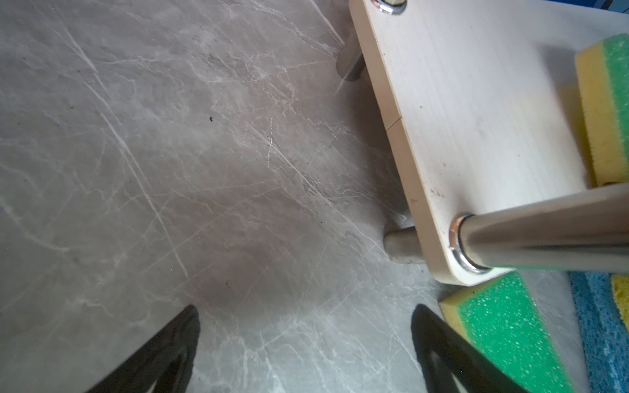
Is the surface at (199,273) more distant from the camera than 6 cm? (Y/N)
Y

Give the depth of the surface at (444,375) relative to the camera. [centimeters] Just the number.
8.1

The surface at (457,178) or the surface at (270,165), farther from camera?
surface at (270,165)

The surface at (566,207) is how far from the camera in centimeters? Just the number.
8.0

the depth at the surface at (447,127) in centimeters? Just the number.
13.6

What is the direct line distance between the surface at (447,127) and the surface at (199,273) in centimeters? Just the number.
17.8

